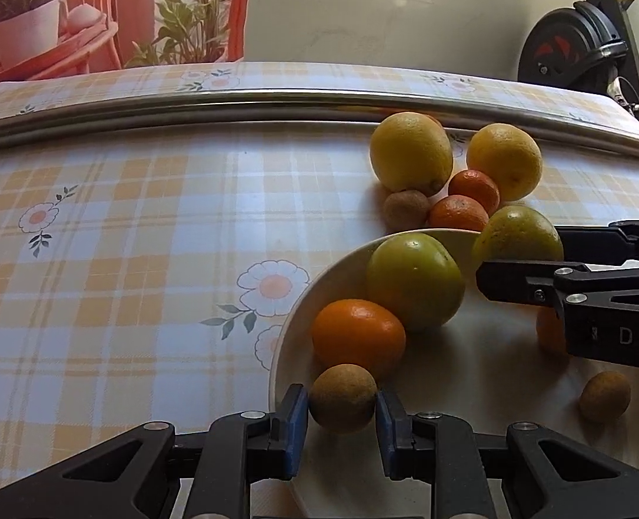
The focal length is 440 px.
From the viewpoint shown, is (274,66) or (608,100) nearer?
(274,66)

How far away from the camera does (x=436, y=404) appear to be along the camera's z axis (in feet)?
0.618

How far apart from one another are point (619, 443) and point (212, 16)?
3.749 feet

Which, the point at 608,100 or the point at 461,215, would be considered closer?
the point at 461,215

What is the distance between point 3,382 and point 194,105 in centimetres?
24.8

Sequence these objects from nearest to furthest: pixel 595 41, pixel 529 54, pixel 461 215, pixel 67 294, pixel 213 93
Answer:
pixel 67 294
pixel 461 215
pixel 213 93
pixel 595 41
pixel 529 54

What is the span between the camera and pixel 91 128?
32.3 cm

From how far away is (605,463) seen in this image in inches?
2.63

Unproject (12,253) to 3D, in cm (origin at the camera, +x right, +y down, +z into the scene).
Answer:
(-19.8, -0.8, 23.4)

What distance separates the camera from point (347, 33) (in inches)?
52.09

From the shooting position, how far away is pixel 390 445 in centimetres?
10.2

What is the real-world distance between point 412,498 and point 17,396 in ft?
0.625

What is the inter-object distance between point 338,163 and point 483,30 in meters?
1.398

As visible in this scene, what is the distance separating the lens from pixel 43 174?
11.45 inches

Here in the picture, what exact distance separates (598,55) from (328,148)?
106.1 centimetres

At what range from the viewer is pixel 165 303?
0.722ft

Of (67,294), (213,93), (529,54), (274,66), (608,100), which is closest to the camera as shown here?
(67,294)

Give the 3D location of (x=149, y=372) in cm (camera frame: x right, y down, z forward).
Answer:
(-8.0, 5.2, 19.2)

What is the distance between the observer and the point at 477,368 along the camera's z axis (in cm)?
20.3

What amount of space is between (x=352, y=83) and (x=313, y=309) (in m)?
0.317

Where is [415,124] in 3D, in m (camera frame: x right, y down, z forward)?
(0.061, -0.088, 0.271)

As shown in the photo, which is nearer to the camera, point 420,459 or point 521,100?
point 420,459

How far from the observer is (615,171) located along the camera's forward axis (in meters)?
0.377
